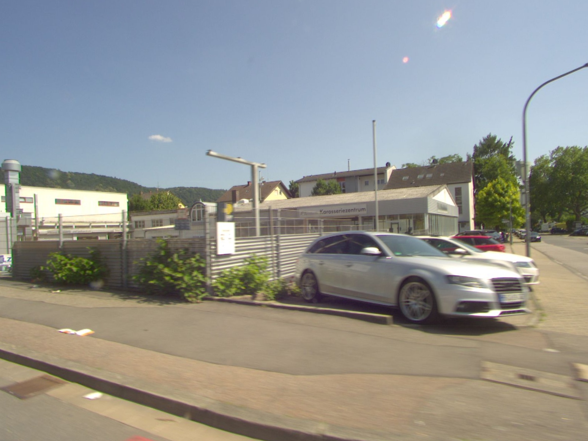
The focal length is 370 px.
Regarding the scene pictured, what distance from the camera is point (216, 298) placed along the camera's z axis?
274 inches

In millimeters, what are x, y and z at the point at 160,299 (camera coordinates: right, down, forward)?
(-2620, 1485, 7184)

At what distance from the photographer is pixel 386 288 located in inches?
230

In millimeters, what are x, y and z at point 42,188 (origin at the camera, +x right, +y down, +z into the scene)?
(-41186, -5021, 60049)

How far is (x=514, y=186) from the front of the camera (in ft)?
221

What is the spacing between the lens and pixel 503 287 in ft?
17.0

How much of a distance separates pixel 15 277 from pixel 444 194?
33.8 metres

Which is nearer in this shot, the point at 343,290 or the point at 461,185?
the point at 343,290

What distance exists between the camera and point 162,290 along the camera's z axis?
713 centimetres

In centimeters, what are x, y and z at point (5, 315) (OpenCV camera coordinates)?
(-523, 165, 657)

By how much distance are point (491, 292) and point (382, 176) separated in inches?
2613

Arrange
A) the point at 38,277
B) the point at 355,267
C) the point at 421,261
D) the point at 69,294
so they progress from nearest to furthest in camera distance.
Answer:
the point at 421,261
the point at 355,267
the point at 69,294
the point at 38,277

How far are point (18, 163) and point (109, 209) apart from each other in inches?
1480

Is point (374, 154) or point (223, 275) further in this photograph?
point (374, 154)

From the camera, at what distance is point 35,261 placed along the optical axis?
9939mm

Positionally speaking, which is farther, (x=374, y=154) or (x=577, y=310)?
(x=374, y=154)

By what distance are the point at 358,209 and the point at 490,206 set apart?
34.4 m

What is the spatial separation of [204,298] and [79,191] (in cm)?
6979

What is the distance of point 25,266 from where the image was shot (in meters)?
10.2

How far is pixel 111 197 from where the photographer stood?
233ft

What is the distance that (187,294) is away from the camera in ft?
21.7

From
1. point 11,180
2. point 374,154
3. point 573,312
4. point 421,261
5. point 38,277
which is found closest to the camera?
point 421,261

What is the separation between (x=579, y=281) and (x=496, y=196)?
45717 millimetres
